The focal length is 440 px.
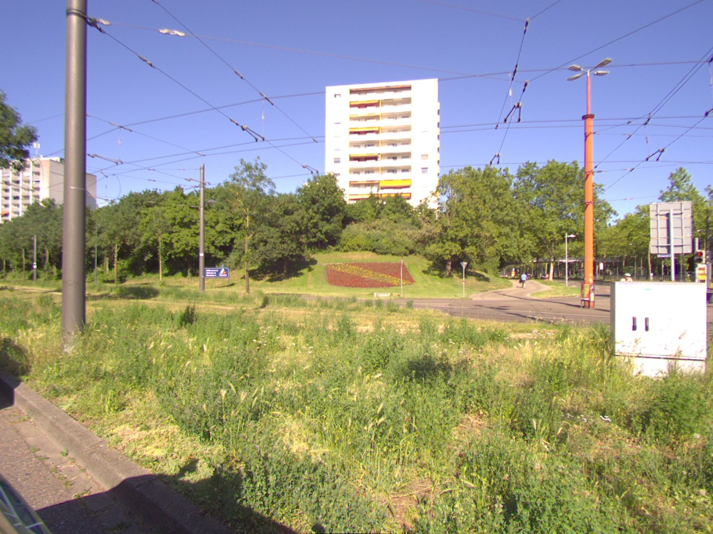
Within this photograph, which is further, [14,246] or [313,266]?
[14,246]

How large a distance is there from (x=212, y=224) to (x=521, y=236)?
5387cm

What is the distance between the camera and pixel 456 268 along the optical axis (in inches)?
2080

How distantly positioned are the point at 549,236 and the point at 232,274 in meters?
47.1

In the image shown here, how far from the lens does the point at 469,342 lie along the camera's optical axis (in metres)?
8.87

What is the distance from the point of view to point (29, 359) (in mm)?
6424

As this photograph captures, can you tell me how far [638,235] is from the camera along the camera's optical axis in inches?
2592

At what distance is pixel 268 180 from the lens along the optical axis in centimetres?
2433

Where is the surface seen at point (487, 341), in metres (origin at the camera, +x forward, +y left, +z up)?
(8.43, -2.47, -1.37)

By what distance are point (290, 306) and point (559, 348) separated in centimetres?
1259

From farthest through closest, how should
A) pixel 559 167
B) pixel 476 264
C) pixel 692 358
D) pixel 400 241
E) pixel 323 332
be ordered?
pixel 559 167
pixel 400 241
pixel 476 264
pixel 323 332
pixel 692 358

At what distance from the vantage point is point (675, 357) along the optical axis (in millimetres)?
6449

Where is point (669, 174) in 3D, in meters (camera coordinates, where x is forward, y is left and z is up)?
(54.97, -38.40, 11.09)

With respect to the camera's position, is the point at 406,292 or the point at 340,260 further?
the point at 340,260

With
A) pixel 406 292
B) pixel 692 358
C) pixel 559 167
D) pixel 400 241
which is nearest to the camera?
pixel 692 358

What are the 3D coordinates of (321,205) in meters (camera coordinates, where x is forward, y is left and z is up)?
(51.66, 4.14, 6.92)

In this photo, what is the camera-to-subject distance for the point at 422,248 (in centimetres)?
5418

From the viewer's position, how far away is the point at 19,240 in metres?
59.5

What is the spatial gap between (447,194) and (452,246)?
8893 millimetres

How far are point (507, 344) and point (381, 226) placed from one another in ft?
157

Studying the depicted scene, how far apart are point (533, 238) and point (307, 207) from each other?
38.0m

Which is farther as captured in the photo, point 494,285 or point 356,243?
point 356,243

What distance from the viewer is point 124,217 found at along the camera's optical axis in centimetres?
3719
